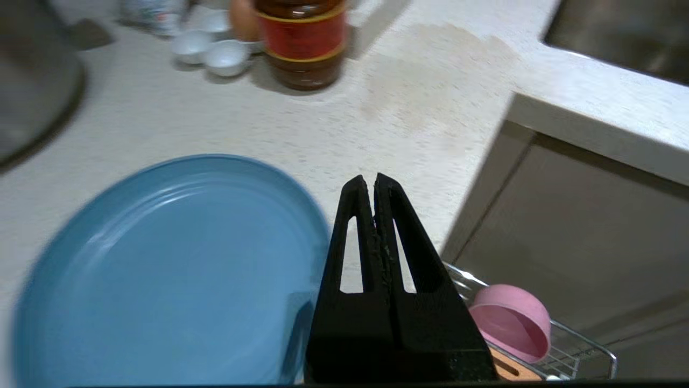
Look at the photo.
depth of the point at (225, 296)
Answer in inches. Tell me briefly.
About 10.3 inches from the camera.
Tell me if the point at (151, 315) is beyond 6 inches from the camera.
Yes
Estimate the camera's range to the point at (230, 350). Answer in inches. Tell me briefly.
It's 9.3 inches away.
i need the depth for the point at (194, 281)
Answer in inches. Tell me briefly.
Depth: 10.7 inches.
